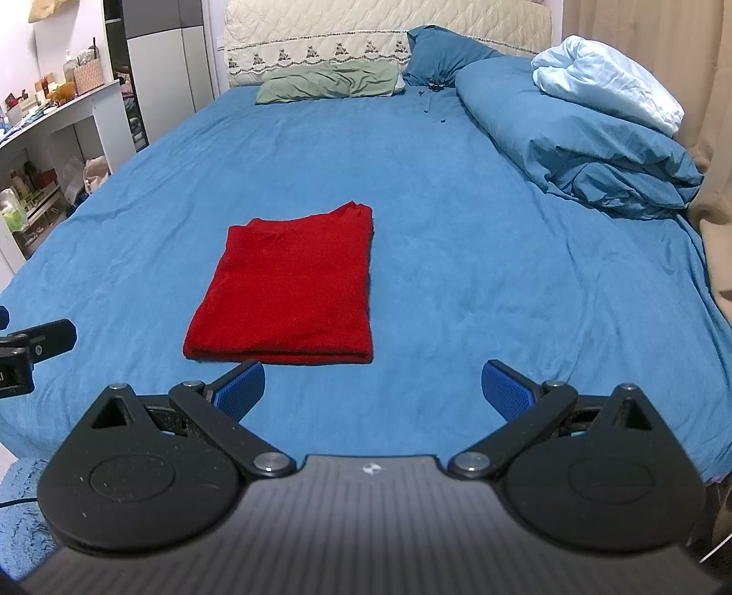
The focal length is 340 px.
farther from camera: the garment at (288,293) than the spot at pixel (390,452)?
Yes
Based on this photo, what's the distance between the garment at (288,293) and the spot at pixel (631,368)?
Estimated: 48.7 centimeters.
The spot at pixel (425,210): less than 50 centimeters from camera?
No
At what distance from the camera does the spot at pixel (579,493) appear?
It's roughly 4.4 centimeters from the lens.
